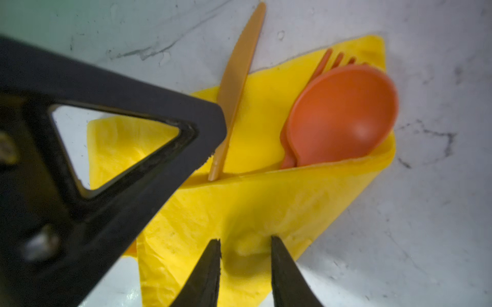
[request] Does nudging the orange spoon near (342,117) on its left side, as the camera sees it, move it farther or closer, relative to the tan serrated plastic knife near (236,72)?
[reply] Farther.
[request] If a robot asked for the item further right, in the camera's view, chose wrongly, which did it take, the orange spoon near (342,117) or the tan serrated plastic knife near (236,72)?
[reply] The tan serrated plastic knife.
